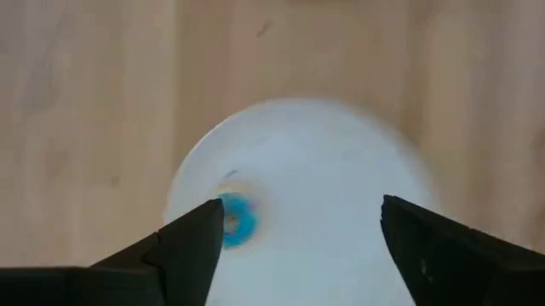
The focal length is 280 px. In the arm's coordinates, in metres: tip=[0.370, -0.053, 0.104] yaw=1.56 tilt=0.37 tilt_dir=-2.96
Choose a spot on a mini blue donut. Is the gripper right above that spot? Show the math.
Mini blue donut: pixel (236, 218)
Spot straight below the gripper: (298, 181)
Error right in the image ~ -0.049 m
Error up in the image ~ -0.030 m
Image right, in the arm's axes = (cos(yaw), sin(yaw)) = (cos(1.56), sin(1.56)) = (0.011, 1.000)
Image up, in the arm's axes = (-sin(yaw), cos(yaw)) = (-1.000, 0.011)
Move = error right * image right + error up * image up = -0.049 * (0.011, 1.000) + (-0.030) * (-1.000, 0.011) = (0.029, -0.049) m
New position = tip + move = (0.370, -0.053) + (0.029, -0.049) = (0.399, -0.102) m
Length of the move = sqrt(0.029**2 + (-0.049)**2) = 0.057 m
Lined up (within 0.02 m)? 0.057 >= 0.02, so no
